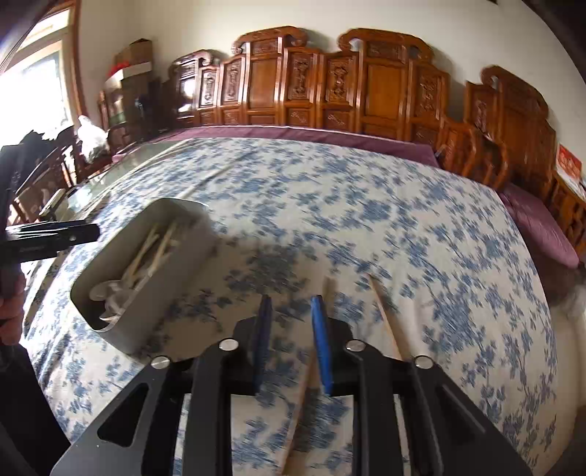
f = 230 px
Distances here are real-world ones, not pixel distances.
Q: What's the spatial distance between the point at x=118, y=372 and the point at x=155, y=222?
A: In the real scene, the point at x=118, y=372 and the point at x=155, y=222 are separated by 229 mm, point to point.
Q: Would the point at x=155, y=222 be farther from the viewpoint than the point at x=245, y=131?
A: no
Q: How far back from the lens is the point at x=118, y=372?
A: The point at x=118, y=372 appears at a camera distance of 160 mm.
